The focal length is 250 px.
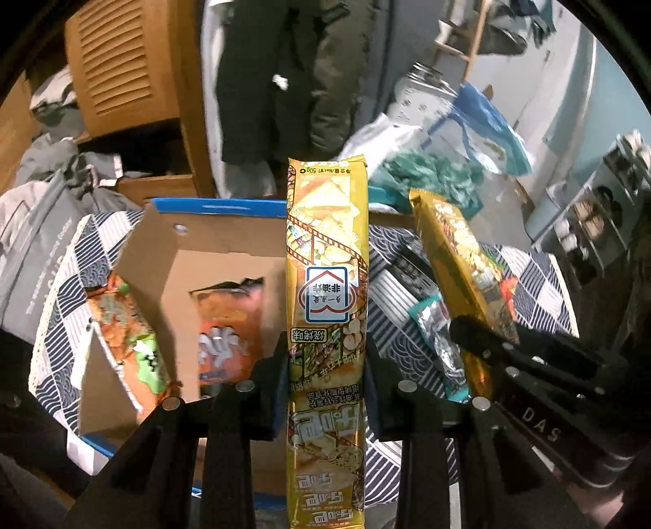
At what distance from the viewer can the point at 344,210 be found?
4.31 inches

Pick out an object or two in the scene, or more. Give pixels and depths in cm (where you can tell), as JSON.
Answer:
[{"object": "wooden cabinet", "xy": [122, 61]}, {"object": "open cardboard box", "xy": [179, 261], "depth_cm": 34.7}, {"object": "long gold chip pack", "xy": [328, 261], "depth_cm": 10.4}]

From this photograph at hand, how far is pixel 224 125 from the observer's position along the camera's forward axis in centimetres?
45.3

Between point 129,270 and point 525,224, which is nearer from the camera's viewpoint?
point 129,270

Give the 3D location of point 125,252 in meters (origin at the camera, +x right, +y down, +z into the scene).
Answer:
(-0.233, -0.025, 0.225)

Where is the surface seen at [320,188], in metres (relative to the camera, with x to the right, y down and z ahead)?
(-0.002, -0.040, 0.112)

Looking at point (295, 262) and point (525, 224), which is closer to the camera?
point (295, 262)

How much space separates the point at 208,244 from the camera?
1.133 ft

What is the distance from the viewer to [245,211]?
28.9 centimetres

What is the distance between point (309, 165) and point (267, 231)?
0.216 meters

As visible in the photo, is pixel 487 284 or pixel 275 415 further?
pixel 487 284

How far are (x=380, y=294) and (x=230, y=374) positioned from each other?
0.227 m

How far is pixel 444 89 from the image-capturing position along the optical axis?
0.560 metres

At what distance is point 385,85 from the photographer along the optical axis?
39.5 centimetres

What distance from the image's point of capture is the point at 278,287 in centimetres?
34.7

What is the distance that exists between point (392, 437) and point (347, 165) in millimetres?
117

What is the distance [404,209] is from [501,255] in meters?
0.242

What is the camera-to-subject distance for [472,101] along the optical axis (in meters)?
0.332
